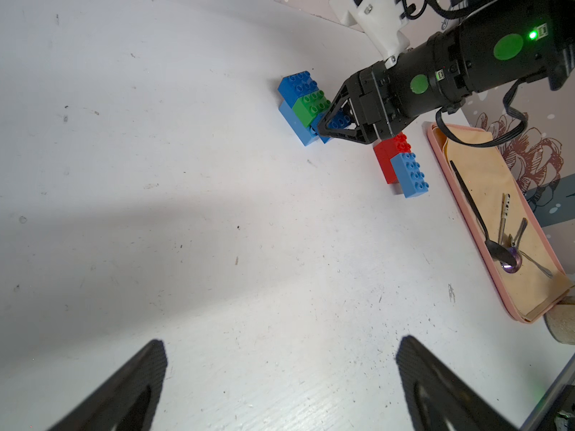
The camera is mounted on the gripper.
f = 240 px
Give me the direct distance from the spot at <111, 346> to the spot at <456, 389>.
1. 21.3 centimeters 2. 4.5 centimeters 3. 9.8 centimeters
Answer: 1
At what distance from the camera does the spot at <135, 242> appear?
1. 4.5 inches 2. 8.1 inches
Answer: 2
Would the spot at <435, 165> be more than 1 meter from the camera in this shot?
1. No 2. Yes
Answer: 1
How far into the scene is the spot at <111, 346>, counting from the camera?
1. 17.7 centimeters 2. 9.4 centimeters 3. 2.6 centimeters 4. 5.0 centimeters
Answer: 1
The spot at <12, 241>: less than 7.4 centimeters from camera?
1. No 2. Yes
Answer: 1
